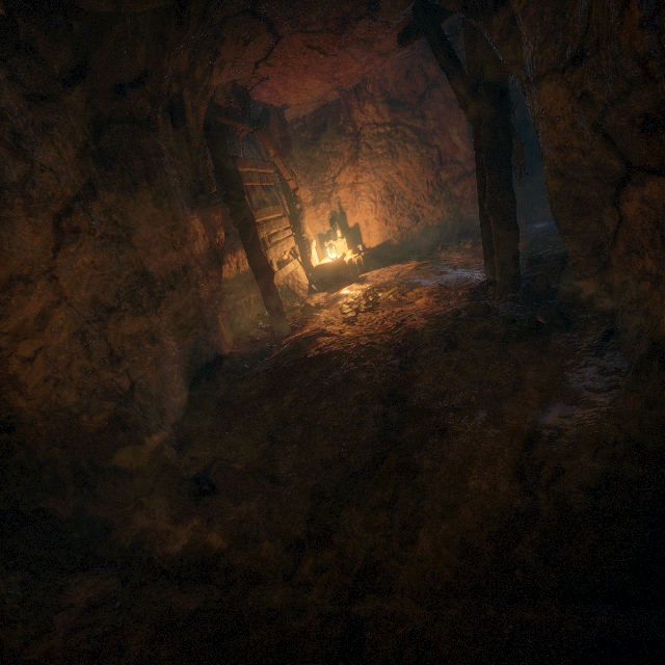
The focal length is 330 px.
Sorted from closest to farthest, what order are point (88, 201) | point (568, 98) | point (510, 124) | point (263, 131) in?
1. point (568, 98)
2. point (88, 201)
3. point (510, 124)
4. point (263, 131)

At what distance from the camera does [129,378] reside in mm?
3799

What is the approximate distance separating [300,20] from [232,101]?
2234mm

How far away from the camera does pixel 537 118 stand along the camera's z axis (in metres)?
3.75

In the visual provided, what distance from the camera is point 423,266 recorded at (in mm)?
7910

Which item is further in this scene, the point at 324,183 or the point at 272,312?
the point at 324,183

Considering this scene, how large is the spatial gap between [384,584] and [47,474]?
2.79m

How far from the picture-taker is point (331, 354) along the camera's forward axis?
4.81m

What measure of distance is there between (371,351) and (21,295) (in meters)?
3.80

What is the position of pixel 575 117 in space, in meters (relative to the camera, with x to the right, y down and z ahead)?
(2.28, -2.01, 3.12)

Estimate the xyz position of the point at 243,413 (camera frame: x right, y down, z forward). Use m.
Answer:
(-1.12, 1.02, 4.20)

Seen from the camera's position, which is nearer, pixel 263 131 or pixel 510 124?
pixel 510 124

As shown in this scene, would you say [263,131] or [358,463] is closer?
[358,463]

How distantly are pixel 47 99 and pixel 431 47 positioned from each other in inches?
194

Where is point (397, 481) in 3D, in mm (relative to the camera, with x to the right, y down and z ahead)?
(513, 1177, 2625)

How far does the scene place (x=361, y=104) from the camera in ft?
28.2

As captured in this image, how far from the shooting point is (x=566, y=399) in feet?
9.60

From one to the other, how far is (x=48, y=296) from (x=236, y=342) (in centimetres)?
383

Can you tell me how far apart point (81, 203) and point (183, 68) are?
2585mm

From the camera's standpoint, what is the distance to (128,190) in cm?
431

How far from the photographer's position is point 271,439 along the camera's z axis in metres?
3.55

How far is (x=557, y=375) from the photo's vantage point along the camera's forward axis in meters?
3.29

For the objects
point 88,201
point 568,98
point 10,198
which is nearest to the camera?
point 10,198
